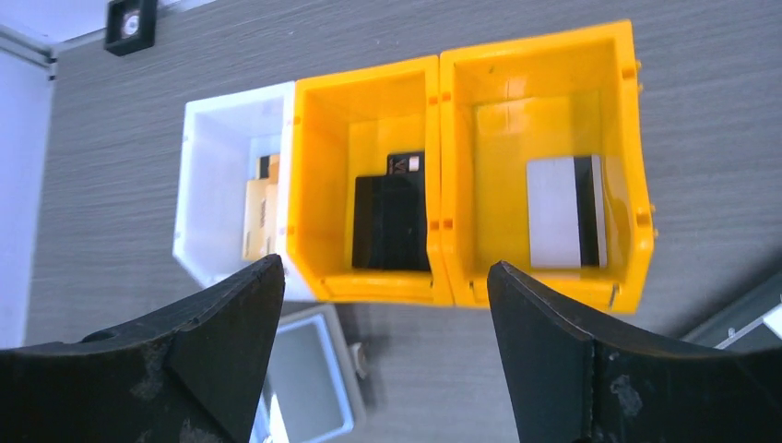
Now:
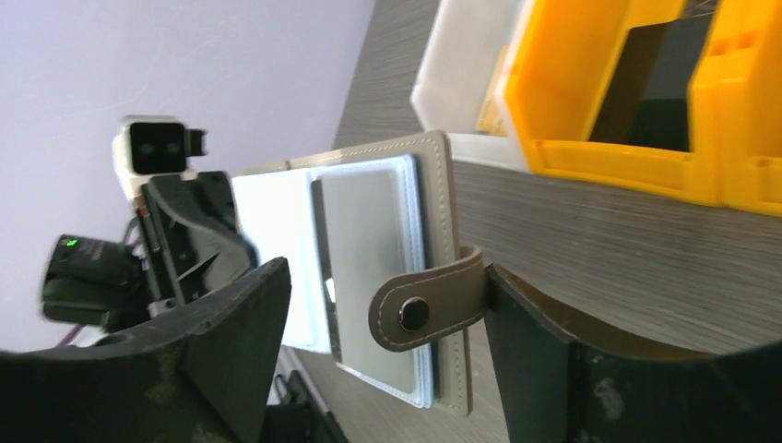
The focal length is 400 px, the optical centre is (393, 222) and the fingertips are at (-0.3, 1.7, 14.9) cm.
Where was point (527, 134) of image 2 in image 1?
[312, 276]
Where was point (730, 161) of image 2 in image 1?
[456, 285]
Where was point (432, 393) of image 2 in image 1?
out of view
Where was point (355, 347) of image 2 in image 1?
out of view
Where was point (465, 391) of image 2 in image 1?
out of view
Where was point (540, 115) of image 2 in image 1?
[317, 259]
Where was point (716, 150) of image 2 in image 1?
[447, 280]
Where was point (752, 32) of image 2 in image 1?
[448, 219]
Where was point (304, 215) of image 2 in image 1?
out of view
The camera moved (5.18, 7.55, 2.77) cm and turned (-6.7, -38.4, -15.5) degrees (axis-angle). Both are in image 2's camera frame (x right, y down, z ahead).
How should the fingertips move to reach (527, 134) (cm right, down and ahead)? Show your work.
Match in image 1: (312, 276)
Lens distortion: small
Corrected for the turn = (312, 276) rotated by (6.7, 38.4, 15.5) degrees = (586, 244)
Parallax in y = 244 − 134 = 110 px
Pixels from centre = 244 − 222 = 22 px
Depth = (focal length × move down − pixels from centre × move ahead) / parallax = (400 × 7.55 − 22 × 2.77) / 110 = (3020 − 60.94) / 110 = 2959.06 / 110 = 26.9 cm
Right of the camera = (x − centre x) × depth / focal length = (527 − 393) × 26.9 / 400 = 9.0 cm
Down from the camera = (y − centre y) × depth / focal length = (134 − 222) × 26.9 / 400 = -5.9 cm
From the fingertips = (right, down, depth) − fingertips = (9.0, -5.9, 26.9) − (-0.3, 1.7, 14.9) = (9.3, -7.6, 12.0) cm
Between the fingers? no
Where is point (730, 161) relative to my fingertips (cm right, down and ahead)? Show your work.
Match in image 1: (456, 285)
Lens distortion: small
Corrected for the turn = (456, 285) rotated by (6.7, 38.4, 15.5) degrees = (791, 320)
Parallax in y = 320 − 161 = 159 px
Pixels from centre = 320 − 222 = 98 px
Depth = (focal length × move down − pixels from centre × move ahead) / parallax = (400 × 7.55 − 98 × 2.77) / 159 = (3020 − 271.46) / 159 = 2748.54 / 159 = 17.3 cm
Right of the camera ≈ 14.8 cm
Down from the camera ≈ -2.7 cm
From the fingertips = (right, down, depth) − fingertips = (14.8, -2.7, 17.3) − (-0.3, 1.7, 14.9) = (15.1, -4.4, 2.4) cm
Between the fingers? no
